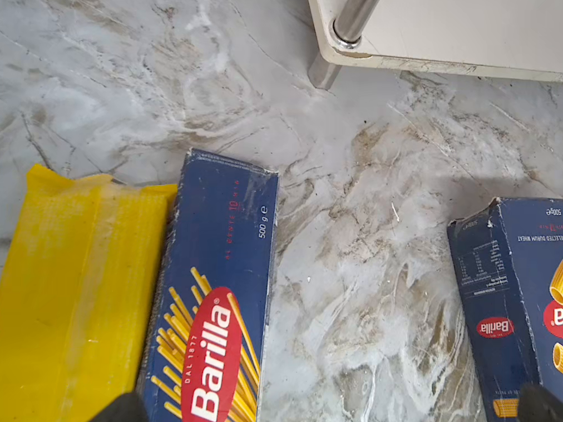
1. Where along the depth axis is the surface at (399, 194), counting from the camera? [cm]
About 35.8 centimetres
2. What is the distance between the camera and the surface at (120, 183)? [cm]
About 28.5 centimetres
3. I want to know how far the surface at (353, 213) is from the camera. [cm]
About 33.9 centimetres
